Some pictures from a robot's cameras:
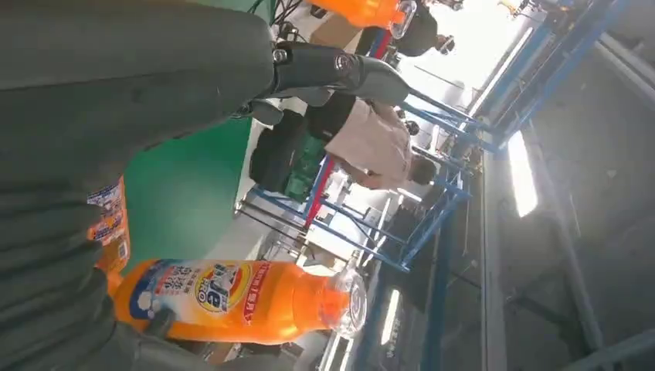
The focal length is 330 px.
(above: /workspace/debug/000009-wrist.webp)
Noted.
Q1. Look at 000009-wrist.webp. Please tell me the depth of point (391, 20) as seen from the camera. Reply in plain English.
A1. The depth is 64.1 cm.

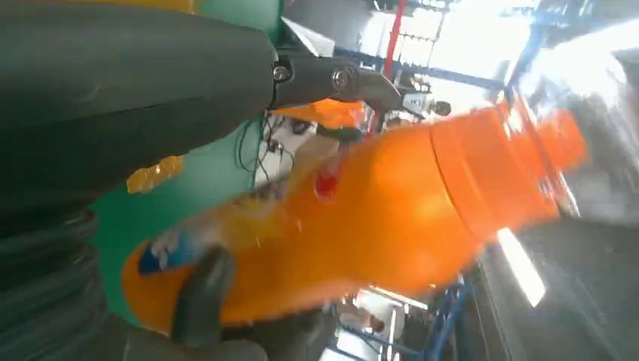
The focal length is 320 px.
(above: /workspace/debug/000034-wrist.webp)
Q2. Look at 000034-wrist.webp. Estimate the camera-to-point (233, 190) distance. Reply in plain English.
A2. 90.0 cm from the camera.

